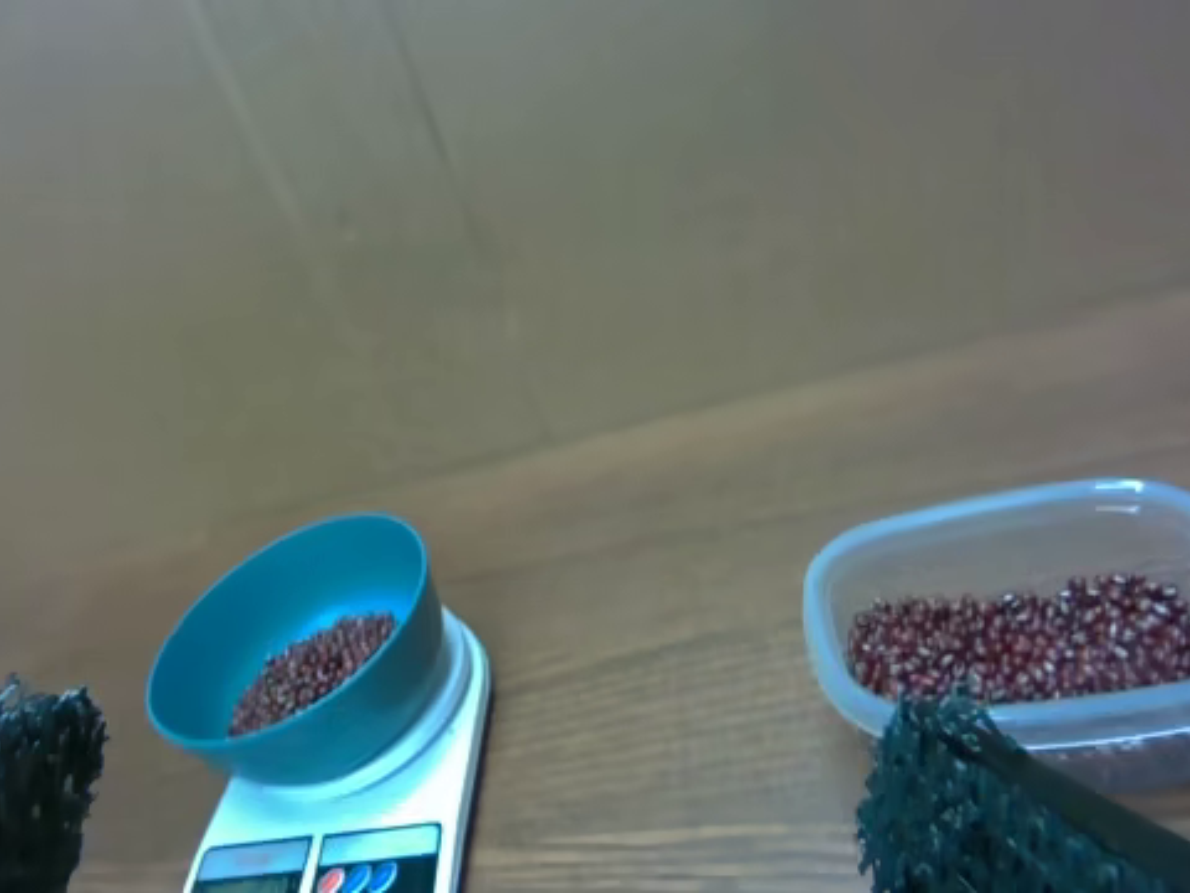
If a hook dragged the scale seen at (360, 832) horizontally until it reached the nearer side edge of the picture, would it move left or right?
Left
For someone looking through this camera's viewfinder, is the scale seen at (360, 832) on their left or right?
Left
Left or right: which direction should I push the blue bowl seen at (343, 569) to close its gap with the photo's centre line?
Right
